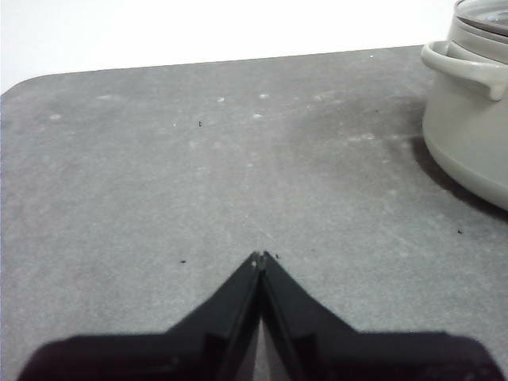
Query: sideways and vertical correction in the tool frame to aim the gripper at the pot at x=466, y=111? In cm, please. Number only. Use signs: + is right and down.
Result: [15.9, -3.0]
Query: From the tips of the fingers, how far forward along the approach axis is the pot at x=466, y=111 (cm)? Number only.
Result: 18.0
